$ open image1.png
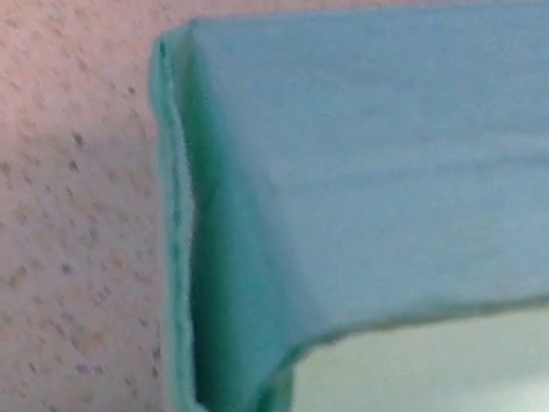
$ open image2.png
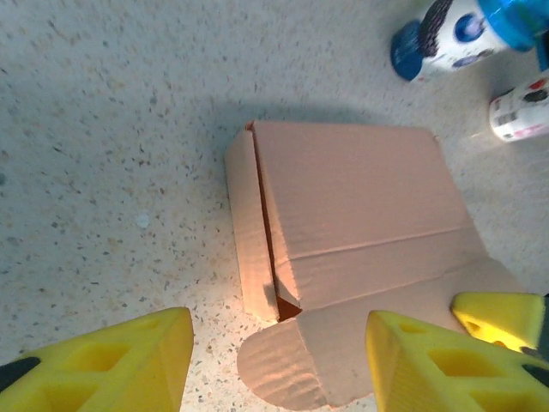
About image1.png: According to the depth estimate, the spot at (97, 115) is twenty-four centimetres from the camera.
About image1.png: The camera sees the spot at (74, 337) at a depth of nineteen centimetres.
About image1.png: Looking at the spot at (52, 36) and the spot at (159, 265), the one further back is the spot at (52, 36).
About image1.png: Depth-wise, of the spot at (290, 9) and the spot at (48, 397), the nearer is the spot at (48, 397).
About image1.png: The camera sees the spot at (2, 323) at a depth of nineteen centimetres.
